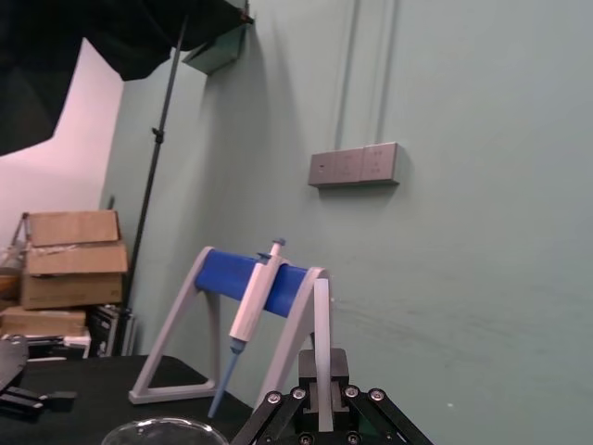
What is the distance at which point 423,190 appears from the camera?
78.2 cm

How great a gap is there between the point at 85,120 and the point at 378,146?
2306 mm

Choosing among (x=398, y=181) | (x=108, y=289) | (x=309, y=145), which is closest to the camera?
(x=398, y=181)

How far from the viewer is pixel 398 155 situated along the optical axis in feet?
2.750

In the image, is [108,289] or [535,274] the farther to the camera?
[108,289]

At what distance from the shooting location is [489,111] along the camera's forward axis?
70.9 centimetres

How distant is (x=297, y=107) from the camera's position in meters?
1.129

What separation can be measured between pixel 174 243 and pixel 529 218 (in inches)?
52.80

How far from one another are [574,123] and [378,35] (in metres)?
0.533

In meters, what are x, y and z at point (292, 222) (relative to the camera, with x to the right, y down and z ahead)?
(-0.023, -0.018, 1.062)

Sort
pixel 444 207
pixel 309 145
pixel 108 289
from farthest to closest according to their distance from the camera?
pixel 108 289 > pixel 309 145 > pixel 444 207

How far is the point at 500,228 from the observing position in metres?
0.661

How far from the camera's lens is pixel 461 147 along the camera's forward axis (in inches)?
29.02

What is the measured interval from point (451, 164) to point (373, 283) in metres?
0.306

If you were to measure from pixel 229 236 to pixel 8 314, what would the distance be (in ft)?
3.419

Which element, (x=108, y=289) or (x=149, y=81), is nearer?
(x=108, y=289)

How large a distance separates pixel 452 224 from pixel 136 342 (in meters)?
1.554

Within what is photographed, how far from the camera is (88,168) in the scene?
244.5cm

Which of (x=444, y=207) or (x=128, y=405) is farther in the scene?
(x=444, y=207)

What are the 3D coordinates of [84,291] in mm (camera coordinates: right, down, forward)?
(-1018, 299, 1711)

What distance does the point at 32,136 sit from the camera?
1.108 meters

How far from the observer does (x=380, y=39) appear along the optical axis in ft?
3.066

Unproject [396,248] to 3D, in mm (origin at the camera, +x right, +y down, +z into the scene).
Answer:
(212, 45, 807)
